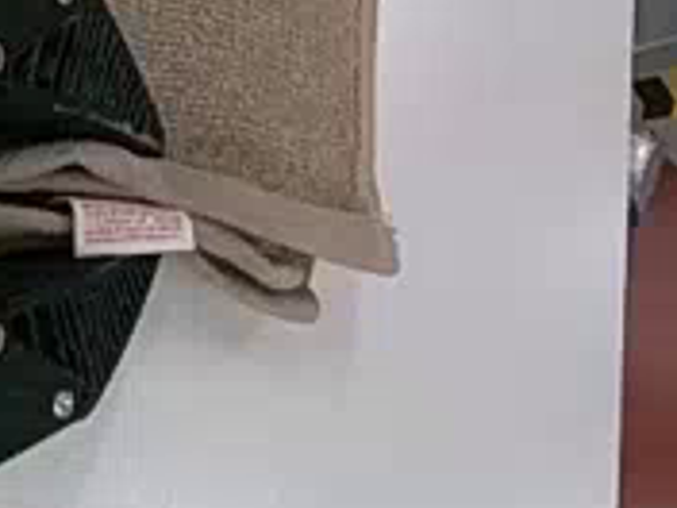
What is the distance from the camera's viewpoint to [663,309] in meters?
2.312

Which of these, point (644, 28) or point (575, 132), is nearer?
point (575, 132)

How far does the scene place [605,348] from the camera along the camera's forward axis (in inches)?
14.05

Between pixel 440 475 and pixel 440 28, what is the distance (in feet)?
0.506

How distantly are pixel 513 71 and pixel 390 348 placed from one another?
127 mm

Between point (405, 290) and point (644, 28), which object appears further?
point (644, 28)

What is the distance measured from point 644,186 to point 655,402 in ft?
2.127

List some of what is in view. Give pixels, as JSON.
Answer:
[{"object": "white tag", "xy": [132, 228]}]

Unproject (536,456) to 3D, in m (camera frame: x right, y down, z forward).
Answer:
(0.076, 0.077, 0.319)

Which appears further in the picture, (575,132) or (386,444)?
(575,132)

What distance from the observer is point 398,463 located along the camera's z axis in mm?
268

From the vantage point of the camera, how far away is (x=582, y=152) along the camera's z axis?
1.158 feet

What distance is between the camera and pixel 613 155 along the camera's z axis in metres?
0.370

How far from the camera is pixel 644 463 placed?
2.191 m

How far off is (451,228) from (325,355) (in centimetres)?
7.2

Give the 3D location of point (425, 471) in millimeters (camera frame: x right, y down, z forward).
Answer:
(29, 70, 276)

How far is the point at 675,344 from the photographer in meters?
2.347

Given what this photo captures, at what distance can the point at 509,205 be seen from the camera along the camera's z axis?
0.315 meters
